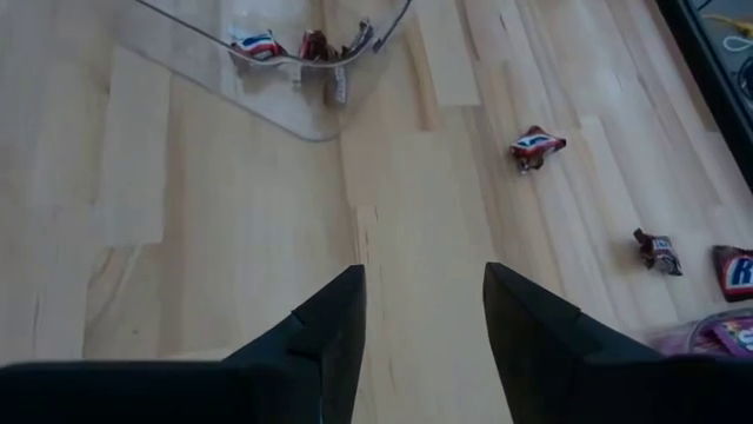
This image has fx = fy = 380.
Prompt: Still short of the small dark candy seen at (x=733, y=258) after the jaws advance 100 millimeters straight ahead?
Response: yep

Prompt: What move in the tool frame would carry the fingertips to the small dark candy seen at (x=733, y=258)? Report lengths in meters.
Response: right: 0.288, down: 0.091 and forward: 0.192

